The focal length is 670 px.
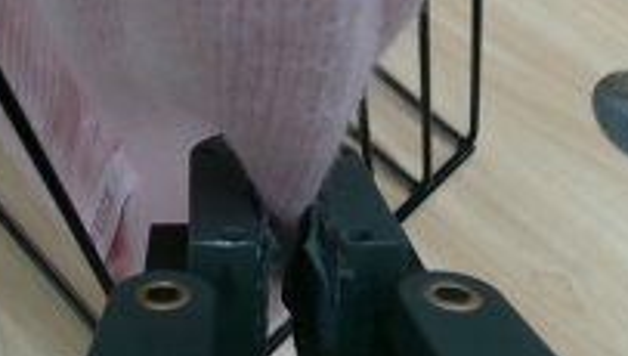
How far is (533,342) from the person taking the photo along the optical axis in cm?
6.7

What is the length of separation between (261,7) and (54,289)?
0.18m

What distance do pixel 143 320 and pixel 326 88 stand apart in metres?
0.03

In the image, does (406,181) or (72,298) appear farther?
(406,181)

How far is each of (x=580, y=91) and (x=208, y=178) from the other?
259 millimetres

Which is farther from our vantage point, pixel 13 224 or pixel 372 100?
pixel 372 100

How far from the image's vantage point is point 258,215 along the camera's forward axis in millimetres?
90

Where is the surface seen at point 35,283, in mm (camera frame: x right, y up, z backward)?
(-95, -36, -220)

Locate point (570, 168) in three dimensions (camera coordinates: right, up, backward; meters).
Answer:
(0.103, 0.004, -0.292)

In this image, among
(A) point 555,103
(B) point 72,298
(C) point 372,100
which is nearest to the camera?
(B) point 72,298

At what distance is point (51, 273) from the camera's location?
221 mm

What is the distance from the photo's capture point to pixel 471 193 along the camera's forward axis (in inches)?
10.87

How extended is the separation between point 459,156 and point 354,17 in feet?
0.70

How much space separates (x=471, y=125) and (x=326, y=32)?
214mm

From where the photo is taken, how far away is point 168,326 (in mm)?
64

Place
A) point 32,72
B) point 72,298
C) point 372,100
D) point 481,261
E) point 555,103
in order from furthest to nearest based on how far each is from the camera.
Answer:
1. point 555,103
2. point 372,100
3. point 481,261
4. point 72,298
5. point 32,72

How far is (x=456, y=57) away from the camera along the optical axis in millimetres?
306

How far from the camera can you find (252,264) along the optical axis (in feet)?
0.26

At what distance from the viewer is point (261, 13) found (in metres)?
0.07

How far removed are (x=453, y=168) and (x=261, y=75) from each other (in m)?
0.21

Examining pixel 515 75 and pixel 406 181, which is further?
pixel 515 75

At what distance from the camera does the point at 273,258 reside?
94mm

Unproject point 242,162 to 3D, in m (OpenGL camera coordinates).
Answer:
(-0.010, 0.002, -0.091)
